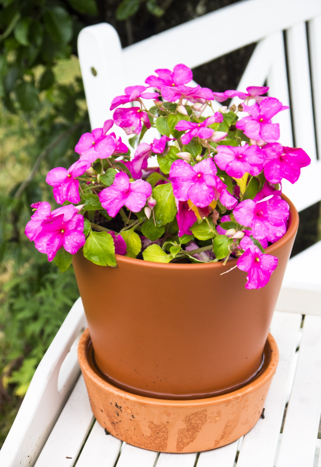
Give the depth of the terracotta flower pot relative to the camera. (Unit: m) Roughly is fine.
0.57 metres

What is the length of the flowering plant at its widest or tallest, whichever is longer? (Unit: m) Roughly is fine.
0.24 metres

